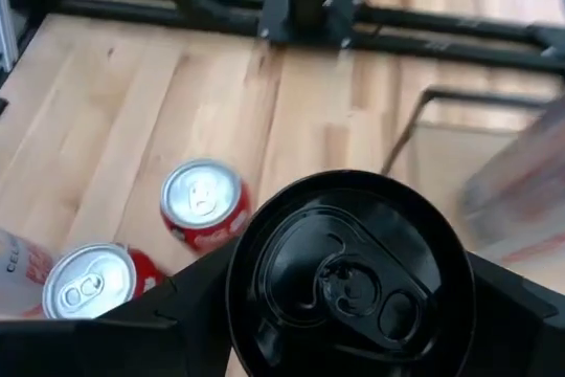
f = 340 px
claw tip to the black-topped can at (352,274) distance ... 3 centimeters.
